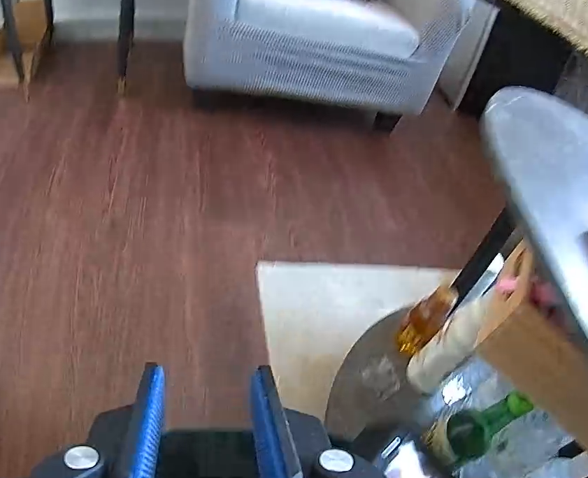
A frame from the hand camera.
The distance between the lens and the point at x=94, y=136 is 97.0 centimetres.
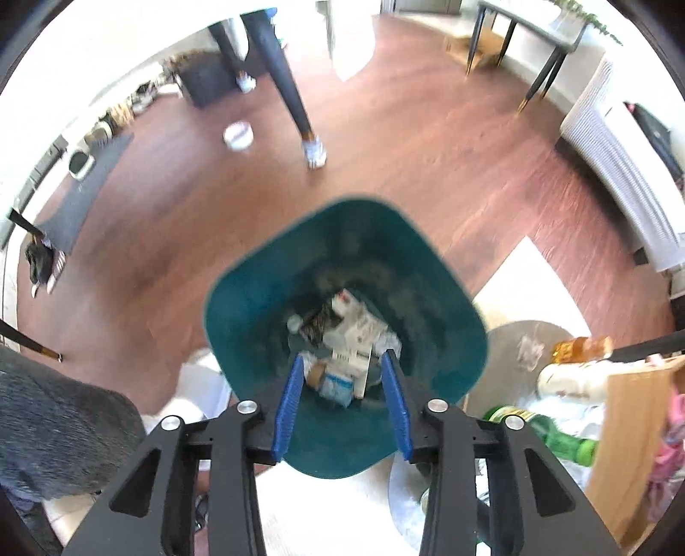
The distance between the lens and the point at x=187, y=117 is 69.6 centimetres.
